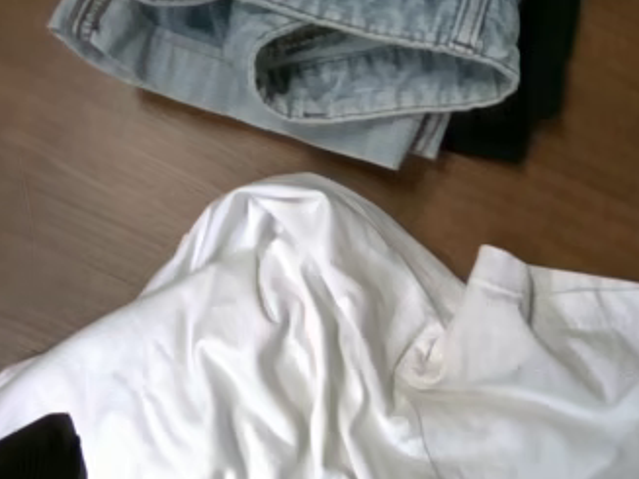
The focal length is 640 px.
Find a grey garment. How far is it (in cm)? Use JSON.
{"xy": [208, 12], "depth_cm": 32.0}
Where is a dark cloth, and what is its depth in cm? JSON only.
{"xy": [491, 131], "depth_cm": 36.0}
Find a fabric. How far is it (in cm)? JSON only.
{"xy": [346, 413], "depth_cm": 32.2}
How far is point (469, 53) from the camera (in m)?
0.296
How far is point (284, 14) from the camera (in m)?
0.294
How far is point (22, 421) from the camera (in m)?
0.309
